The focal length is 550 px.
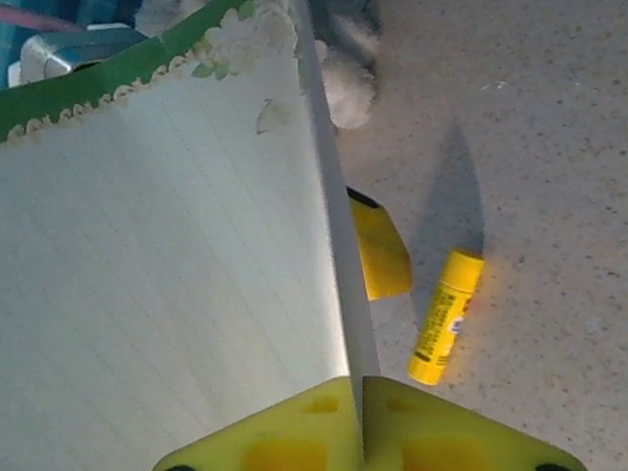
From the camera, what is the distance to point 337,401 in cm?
8.2

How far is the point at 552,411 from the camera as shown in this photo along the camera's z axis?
322 mm

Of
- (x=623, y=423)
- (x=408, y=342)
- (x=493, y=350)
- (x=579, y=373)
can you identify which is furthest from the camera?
(x=408, y=342)

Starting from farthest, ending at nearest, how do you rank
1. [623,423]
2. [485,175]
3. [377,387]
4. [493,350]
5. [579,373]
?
[485,175]
[493,350]
[579,373]
[623,423]
[377,387]

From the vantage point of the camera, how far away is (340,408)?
8.0 cm

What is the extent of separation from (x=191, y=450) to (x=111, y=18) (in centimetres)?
63.8

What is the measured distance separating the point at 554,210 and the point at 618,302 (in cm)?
7.1

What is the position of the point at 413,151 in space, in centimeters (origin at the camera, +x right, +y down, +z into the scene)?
(8.5, -7.2, 46.3)

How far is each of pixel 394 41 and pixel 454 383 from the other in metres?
0.31

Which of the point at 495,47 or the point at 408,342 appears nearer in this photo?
the point at 495,47

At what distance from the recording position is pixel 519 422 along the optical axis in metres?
0.34

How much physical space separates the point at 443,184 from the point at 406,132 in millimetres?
72

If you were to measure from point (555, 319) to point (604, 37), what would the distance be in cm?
17.9

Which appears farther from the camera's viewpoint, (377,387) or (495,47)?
(495,47)

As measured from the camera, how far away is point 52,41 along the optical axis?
0.16 metres

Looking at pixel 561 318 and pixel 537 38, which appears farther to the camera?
pixel 537 38

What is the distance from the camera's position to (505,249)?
1.207ft

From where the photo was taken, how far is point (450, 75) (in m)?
0.44

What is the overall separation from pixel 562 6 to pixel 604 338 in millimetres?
221

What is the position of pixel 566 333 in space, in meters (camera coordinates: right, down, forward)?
(0.151, 0.059, 0.321)

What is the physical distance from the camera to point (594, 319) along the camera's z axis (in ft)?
1.01

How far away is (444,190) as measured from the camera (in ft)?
1.39

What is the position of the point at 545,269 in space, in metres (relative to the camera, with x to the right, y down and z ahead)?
(0.146, 0.021, 0.339)
